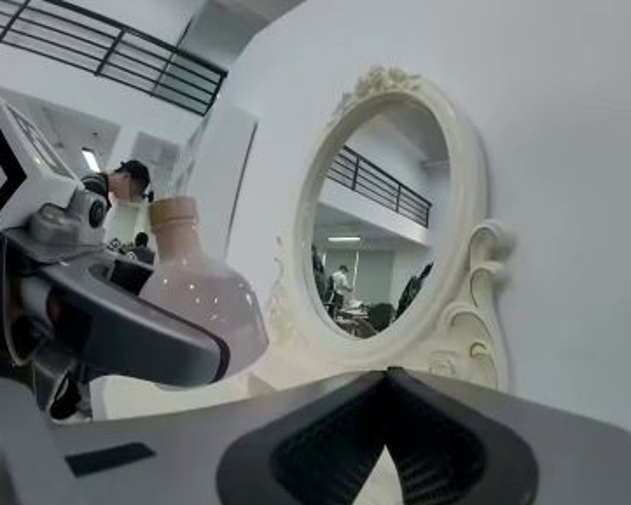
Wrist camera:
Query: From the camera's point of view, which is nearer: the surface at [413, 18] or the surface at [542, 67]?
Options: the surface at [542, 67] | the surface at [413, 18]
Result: the surface at [542, 67]
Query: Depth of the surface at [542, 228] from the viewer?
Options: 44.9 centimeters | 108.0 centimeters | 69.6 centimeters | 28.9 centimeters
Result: 28.9 centimeters
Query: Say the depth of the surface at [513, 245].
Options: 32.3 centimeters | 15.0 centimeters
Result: 32.3 centimeters
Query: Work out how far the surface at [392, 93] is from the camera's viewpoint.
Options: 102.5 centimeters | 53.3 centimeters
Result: 53.3 centimeters
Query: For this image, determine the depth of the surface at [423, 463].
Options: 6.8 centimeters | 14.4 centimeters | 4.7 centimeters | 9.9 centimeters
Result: 6.8 centimeters
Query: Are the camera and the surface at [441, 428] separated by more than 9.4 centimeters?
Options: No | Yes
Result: No
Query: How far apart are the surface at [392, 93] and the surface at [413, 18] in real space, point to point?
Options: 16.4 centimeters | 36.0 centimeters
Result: 36.0 centimeters
